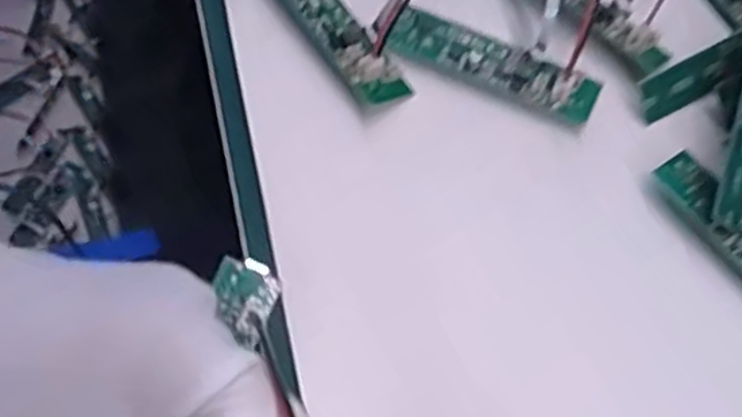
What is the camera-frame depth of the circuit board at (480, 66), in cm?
28.9
